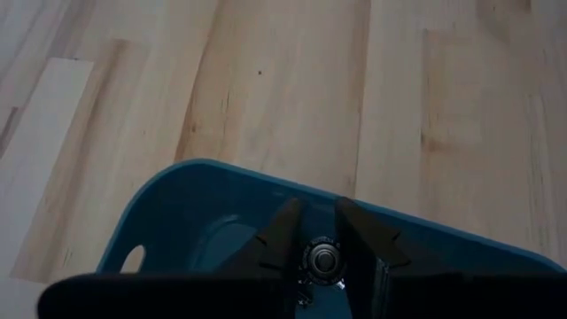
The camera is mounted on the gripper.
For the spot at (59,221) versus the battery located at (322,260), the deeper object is the spot at (59,221).
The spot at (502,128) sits 0.219 m from the camera.
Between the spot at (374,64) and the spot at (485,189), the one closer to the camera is the spot at (485,189).
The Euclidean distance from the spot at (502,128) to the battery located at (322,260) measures 0.210 m.
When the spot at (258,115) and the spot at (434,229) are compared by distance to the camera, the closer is the spot at (434,229).
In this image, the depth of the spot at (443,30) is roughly 0.245 m.
